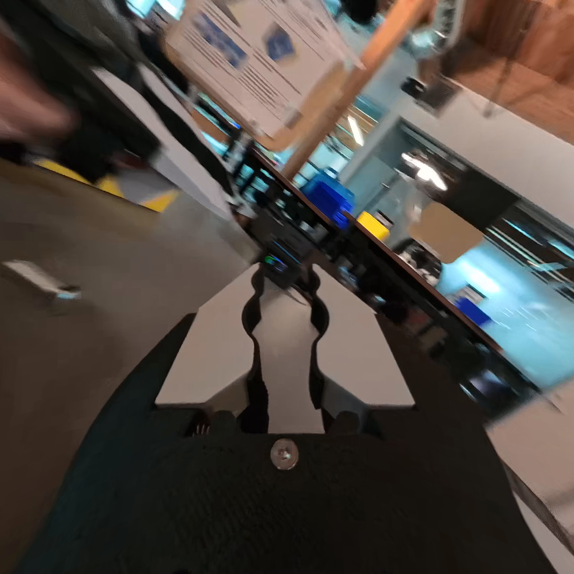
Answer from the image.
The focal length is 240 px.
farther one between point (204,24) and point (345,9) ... point (345,9)
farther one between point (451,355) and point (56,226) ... point (451,355)
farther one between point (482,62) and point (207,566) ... point (482,62)
